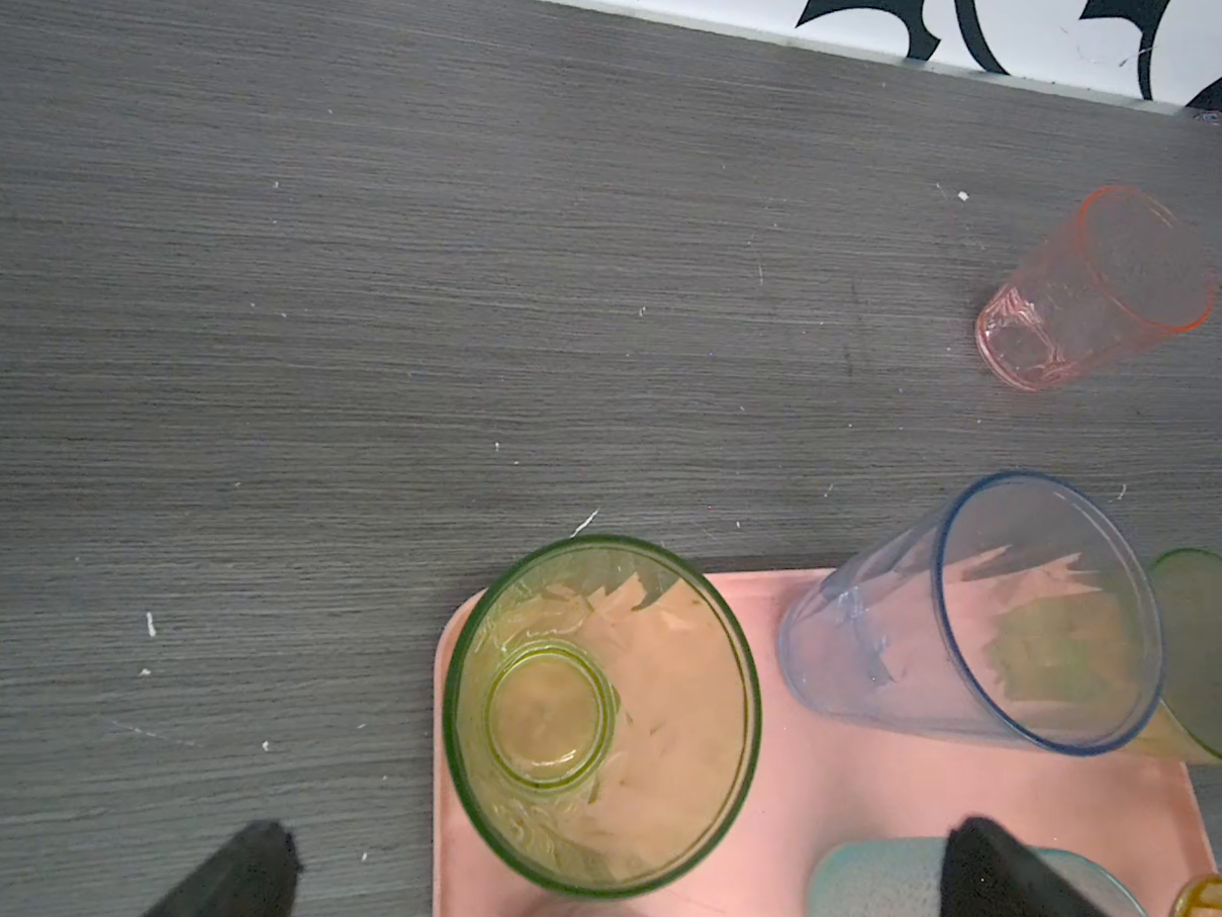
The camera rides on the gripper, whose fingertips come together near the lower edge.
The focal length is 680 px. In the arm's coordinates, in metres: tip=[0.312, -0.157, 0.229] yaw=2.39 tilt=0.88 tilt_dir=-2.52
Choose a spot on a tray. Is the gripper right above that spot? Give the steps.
Tray: at (842, 782)
Where the gripper would land: (494, 804)
Error right in the image ≈ 0.164 m
Error up in the image ≈ 0.006 m
Image right, in the arm's axes = (cos(yaw), sin(yaw)) = (cos(2.39), sin(2.39)) = (-0.731, 0.683)
Image up, in the arm's axes = (-sin(yaw), cos(yaw)) = (-0.683, -0.731)
Move = error right × image right + error up × image up = 0.164 × (-0.731, 0.683) + 0.006 × (-0.683, -0.731) = (-0.124, 0.108) m
Target = tip + move = (0.312, -0.157) + (-0.124, 0.108) = (0.188, -0.049) m
Length of the move = √((-0.124)² + 0.108²) = 0.164 m
Lined up (within 0.02 m)? 0.164 ≥ 0.02, so no
